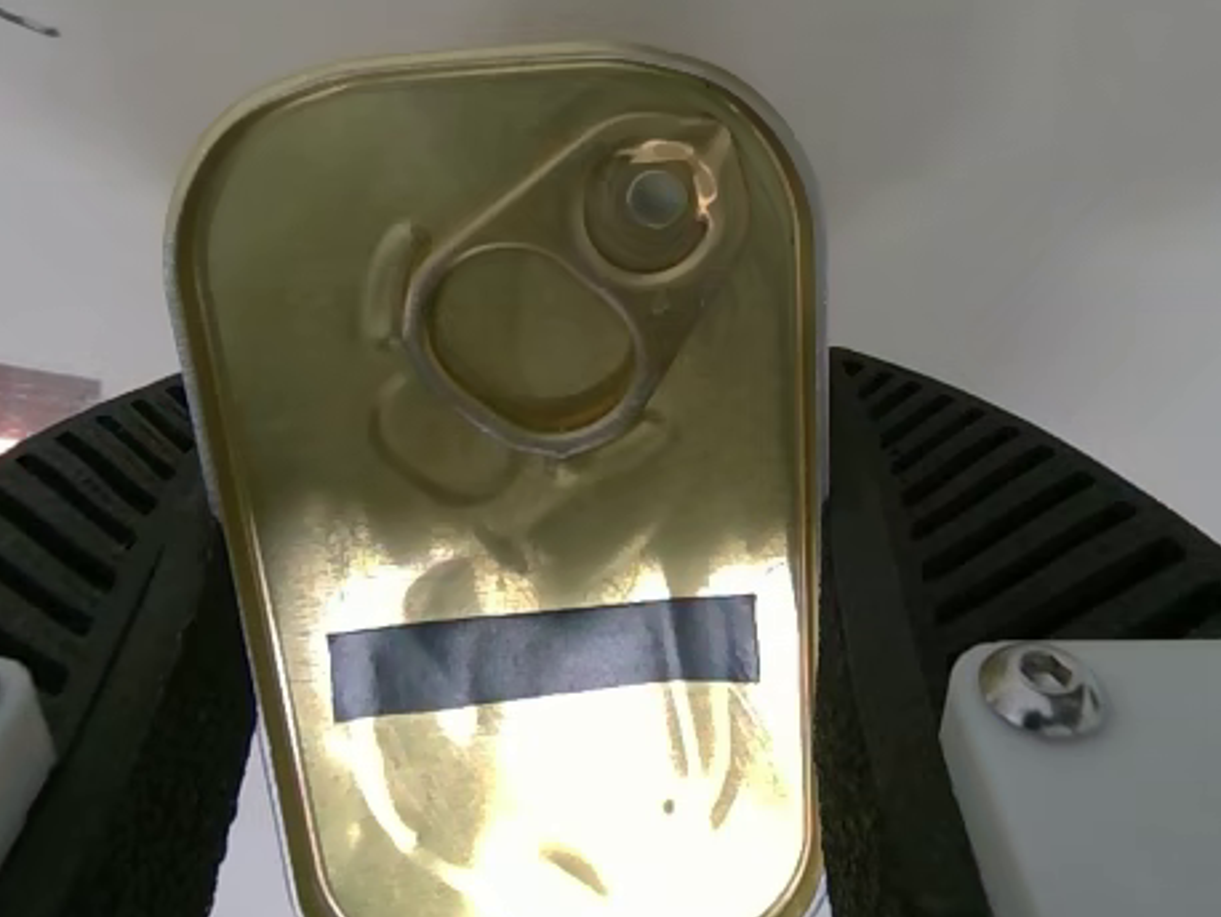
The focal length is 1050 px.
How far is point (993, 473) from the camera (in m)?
0.092
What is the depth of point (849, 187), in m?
0.167
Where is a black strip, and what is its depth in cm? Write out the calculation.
Pixel: (425, 667)
Edge pixels: (330, 676), (755, 635)
Size in the image = √((755 − 330)² + (676 − 635)²) = 427 px
Real size ≈ 3.8 cm
Distance = focal length × real size / size in the image = 1050 × 3.8 / 427 = 9.3 cm
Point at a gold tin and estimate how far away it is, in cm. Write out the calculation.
Pixel: (497, 294)
Edge pixels: (217, 502), (820, 493)
Size in the image = √((820 − 217)² + (502 − 493)²) = 603 px
Real size ≈ 5.3 cm
Distance = focal length × real size / size in the image = 1050 × 5.3 / 603 = 9.2 cm
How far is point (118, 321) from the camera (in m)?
0.171
